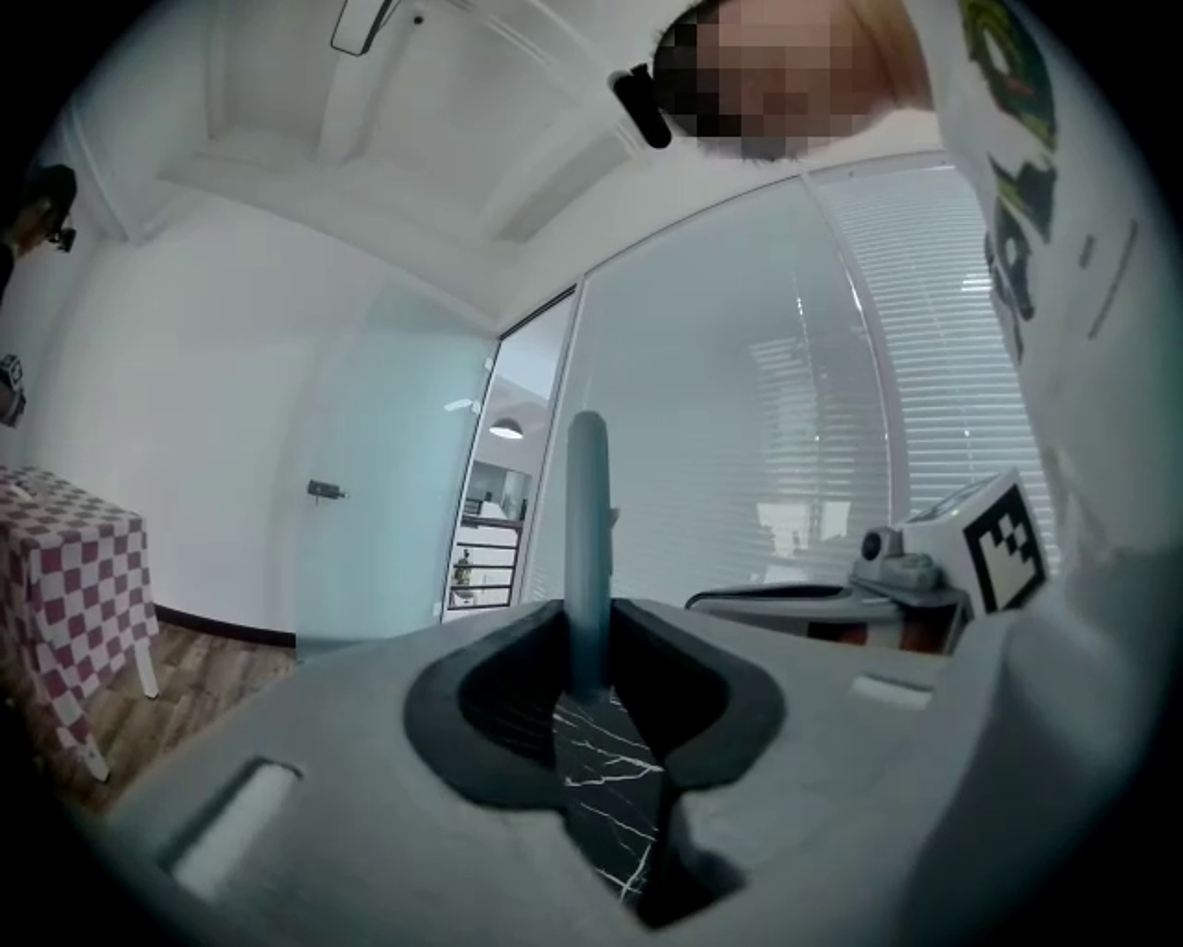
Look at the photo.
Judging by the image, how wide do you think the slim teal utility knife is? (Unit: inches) 0.7
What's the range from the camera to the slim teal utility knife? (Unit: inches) 4.2
